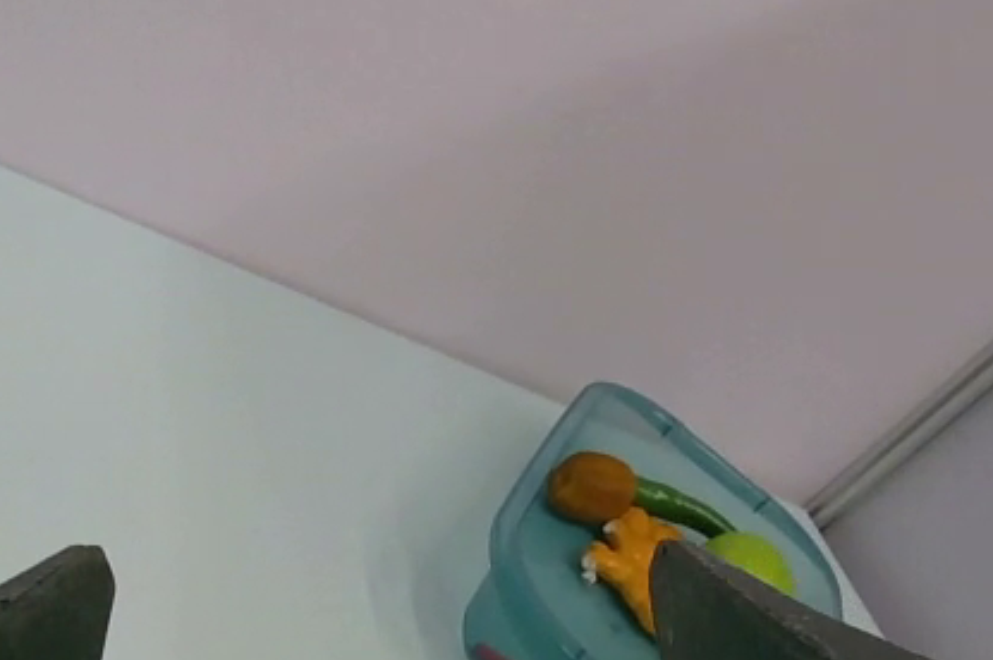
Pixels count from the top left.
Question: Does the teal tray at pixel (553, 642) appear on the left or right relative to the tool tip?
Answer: Right.

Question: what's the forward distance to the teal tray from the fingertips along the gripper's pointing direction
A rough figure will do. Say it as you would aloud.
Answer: Fourteen centimetres.

